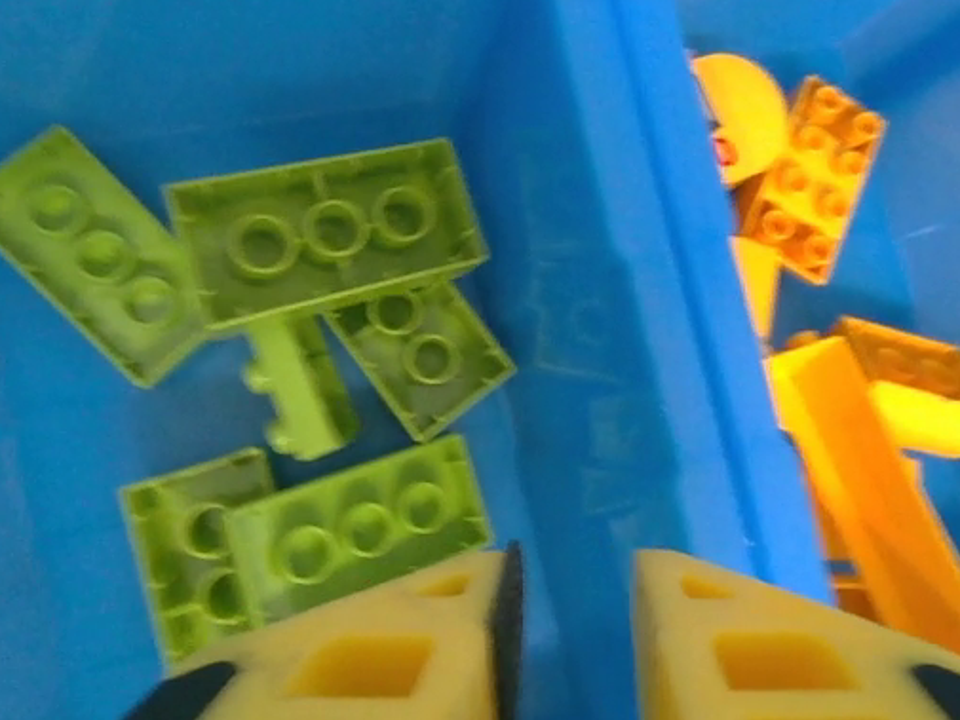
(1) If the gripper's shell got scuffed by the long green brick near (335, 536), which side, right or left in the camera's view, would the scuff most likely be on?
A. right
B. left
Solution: B
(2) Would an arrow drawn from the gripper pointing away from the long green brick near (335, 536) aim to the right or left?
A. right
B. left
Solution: A
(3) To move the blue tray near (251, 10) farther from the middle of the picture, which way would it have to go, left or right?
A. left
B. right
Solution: A
